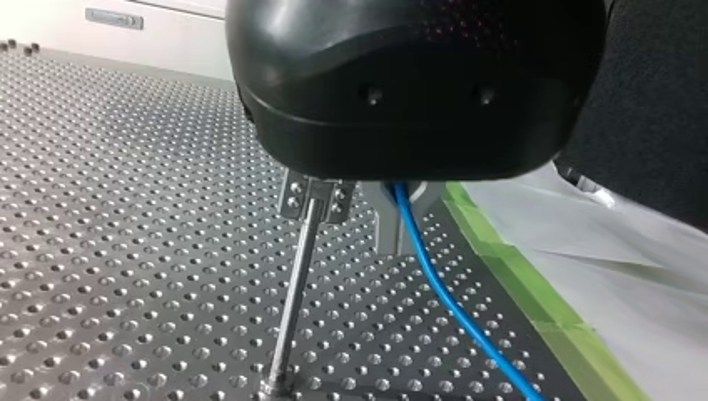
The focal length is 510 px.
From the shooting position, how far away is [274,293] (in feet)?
1.13

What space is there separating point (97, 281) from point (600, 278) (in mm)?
422

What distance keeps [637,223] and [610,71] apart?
0.902 feet

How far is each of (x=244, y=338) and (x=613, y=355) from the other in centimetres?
26.4

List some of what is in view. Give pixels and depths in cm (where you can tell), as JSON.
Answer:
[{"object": "small clip", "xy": [313, 199], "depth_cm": 22.2}, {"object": "thin metal post", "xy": [293, 301], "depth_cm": 24.7}, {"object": "blue cable", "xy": [443, 293]}]

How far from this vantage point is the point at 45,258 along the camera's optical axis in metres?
0.32

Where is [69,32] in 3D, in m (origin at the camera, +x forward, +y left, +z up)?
(1.136, 0.648, 0.410)

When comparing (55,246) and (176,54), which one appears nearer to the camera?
(55,246)

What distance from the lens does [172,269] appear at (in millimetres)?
345

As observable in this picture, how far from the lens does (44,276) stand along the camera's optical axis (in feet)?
1.00

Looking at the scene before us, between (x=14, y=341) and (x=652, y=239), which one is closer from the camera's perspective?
(x=14, y=341)

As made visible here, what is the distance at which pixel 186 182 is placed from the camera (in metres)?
0.46

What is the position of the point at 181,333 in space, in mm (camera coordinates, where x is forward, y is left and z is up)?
(289, 101, -66)

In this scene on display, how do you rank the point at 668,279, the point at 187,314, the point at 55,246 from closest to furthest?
the point at 187,314
the point at 55,246
the point at 668,279

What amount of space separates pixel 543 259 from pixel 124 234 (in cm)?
36.7

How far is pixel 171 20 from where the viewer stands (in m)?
1.16

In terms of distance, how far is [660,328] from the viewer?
0.42 m

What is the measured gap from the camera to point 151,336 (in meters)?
0.28
